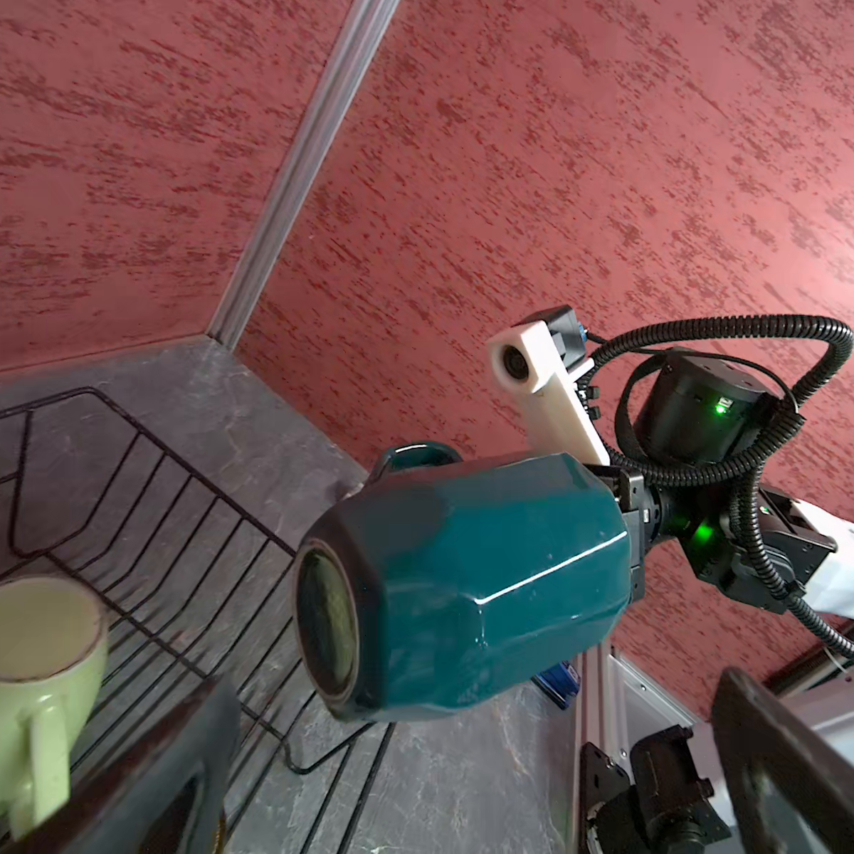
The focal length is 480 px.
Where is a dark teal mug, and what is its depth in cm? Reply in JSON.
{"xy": [462, 573], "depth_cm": 14.1}
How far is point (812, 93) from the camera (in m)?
0.548
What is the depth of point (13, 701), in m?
0.216
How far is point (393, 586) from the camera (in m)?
0.134
